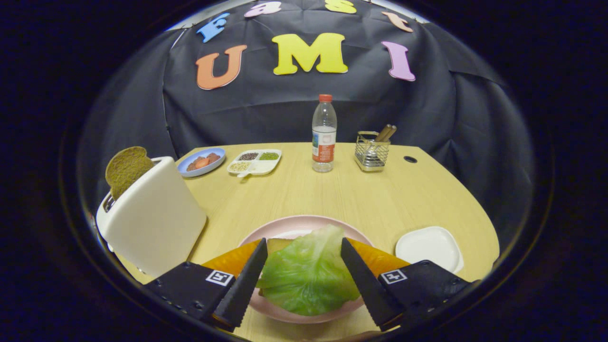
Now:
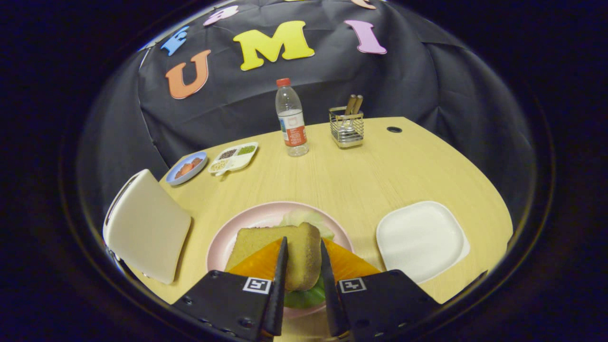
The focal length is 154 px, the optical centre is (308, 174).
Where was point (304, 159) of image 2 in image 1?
[328, 176]
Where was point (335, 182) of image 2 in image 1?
[358, 202]
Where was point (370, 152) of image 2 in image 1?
[389, 178]
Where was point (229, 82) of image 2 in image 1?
[259, 83]
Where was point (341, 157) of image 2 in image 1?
[363, 180]
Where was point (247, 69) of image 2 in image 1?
[280, 73]
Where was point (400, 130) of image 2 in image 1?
[415, 160]
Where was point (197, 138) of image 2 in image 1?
[214, 132]
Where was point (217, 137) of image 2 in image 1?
[235, 135]
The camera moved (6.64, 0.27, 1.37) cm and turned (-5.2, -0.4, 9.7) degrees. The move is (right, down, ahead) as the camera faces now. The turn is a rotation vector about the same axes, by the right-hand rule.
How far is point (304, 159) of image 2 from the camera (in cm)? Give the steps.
Match in image 1: (328, 176)
Lens distortion: small
Corrected for the turn = (328, 176) rotated by (5.2, 0.4, -9.7) degrees = (328, 159)
Disparity in x = 328 - 304 = 24 px
Pixels from centre = 328 - 308 = 20 px
Depth = (focal length * move right - pixels from centre * move ahead) / disparity = (154 * 6.64 - 20 * 1.37) / 24 = (1022.56 - 27.4) / 24 = 995.16 / 24 = 41.5 cm
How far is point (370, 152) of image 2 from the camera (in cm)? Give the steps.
Match in image 1: (389, 178)
Lens distortion: too large to triangulate
Depth by eye ~ 38.2 cm
